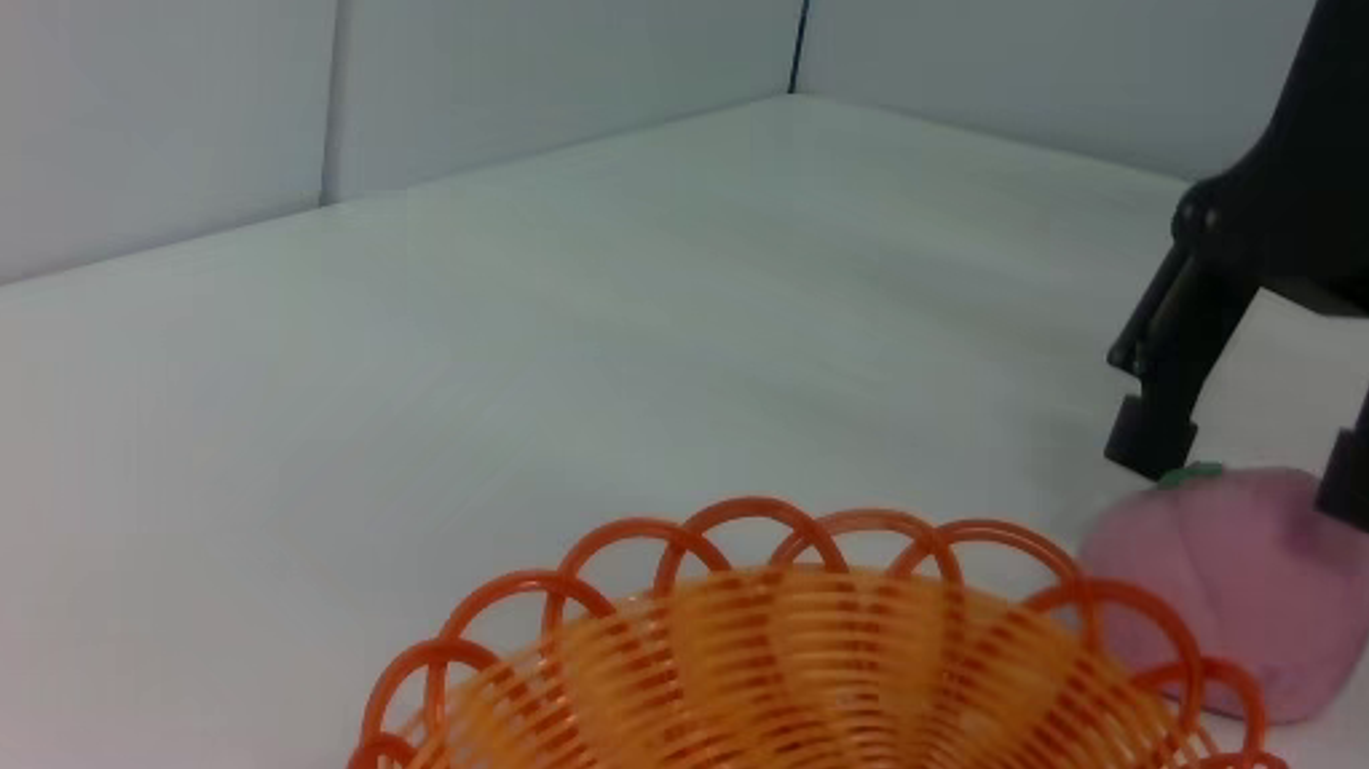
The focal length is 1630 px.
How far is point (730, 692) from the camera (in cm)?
30.4
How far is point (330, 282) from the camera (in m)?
0.543
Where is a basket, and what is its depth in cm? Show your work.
Pixel: (807, 668)
Endpoints: (421, 644), (1196, 644)
Span in pixels = 1196 - 421 = 775 px
True span ~ 13.7 cm
Distance = focal length * true span / span in pixels = 1630 * 13.7 / 775 = 28.8 cm
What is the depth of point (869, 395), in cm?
49.8
